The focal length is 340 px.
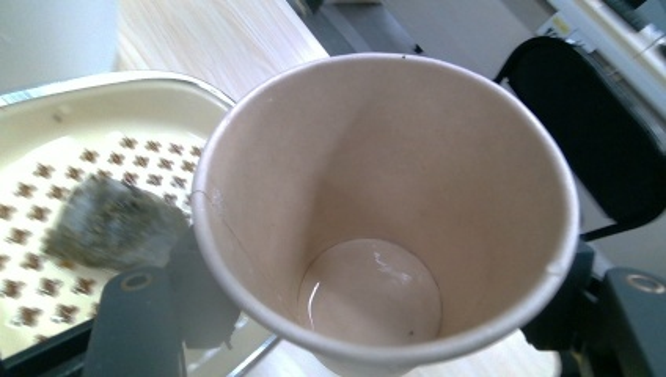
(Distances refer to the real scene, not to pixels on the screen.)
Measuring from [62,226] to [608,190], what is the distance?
89.3 cm

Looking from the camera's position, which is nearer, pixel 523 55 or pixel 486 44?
pixel 523 55

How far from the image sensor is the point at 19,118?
0.142 meters

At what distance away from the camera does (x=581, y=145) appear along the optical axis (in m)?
0.719

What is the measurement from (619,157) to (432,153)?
78.8 cm

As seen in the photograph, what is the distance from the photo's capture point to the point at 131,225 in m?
0.145

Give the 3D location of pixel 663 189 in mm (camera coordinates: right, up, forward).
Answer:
(620, -3, 636)

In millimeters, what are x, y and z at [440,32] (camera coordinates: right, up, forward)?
(466, 672, 1465)

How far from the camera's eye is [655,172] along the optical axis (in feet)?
2.090

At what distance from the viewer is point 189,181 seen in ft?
0.587

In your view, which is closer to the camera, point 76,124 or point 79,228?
point 79,228

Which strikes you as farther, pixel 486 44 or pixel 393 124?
pixel 486 44

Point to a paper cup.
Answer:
[385, 206]

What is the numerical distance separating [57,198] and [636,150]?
0.866 m

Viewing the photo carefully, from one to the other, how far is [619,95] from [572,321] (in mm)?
779

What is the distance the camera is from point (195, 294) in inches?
2.78

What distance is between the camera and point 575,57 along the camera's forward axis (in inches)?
26.27

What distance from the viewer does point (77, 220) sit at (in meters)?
0.139
